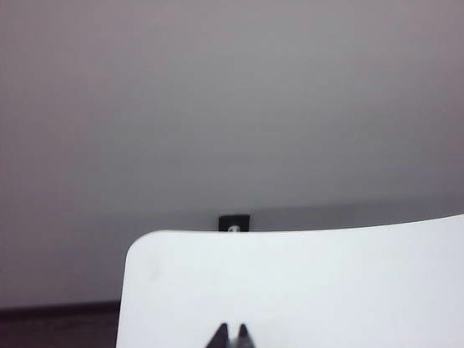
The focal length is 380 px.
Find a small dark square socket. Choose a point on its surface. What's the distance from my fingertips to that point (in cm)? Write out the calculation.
Where the fingertips would meet: at (231, 338), depth ≈ 9.5 cm
Small dark square socket: at (234, 223), depth ≈ 106.2 cm
Forward = object depth − fingertip depth = 106.2 − 9.5 = 96.7 cm
Right of the fingertips ≈ -8.7 cm
Down from the fingertips ≈ 6.6 cm
Distance = √(forward² + right² + down²) = √(96.7² + (-8.7)² + 6.6²) = 97.3 cm
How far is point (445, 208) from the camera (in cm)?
116.9
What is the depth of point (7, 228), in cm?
95.3
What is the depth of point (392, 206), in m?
1.13
